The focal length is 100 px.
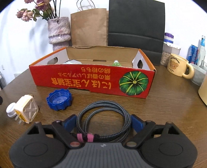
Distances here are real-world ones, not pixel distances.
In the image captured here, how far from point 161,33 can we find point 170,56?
111mm

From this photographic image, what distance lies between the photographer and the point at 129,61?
377 millimetres

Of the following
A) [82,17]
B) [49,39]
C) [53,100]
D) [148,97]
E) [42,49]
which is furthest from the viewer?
[42,49]

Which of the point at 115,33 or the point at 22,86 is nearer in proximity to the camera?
the point at 22,86

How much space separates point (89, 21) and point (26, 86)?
0.408 m

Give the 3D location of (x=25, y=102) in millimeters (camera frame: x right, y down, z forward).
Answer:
(-147, 16, 136)

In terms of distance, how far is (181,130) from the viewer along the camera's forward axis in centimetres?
12.9

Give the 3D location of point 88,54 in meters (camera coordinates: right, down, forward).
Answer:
(-0.071, -0.168, 0.394)

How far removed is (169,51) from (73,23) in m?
0.518

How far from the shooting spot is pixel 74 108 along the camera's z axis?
18.3cm

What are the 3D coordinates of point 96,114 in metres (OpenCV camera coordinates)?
(-0.013, 0.039, 0.171)

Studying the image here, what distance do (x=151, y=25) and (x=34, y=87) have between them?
1.657ft

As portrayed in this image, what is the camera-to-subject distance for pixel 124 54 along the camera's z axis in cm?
36.3

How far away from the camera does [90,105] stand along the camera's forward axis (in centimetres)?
17.9

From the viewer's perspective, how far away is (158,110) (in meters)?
0.175

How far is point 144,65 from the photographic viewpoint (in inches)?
9.08

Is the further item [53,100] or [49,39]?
[49,39]

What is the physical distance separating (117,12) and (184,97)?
1.336ft

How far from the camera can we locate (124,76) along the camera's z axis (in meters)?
0.179

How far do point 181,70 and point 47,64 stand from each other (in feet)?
1.732

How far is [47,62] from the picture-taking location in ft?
0.943

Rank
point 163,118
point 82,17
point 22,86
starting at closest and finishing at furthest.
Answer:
point 163,118 < point 22,86 < point 82,17

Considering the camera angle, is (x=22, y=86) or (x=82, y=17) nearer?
(x=22, y=86)
